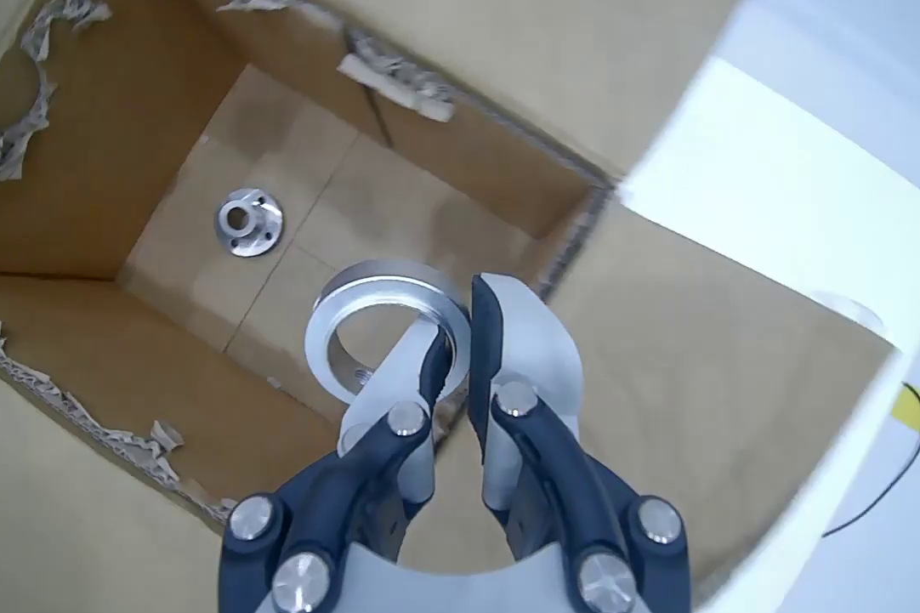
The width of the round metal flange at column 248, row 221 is 5.0 centimeters.
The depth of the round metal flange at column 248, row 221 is 33.4 centimeters.
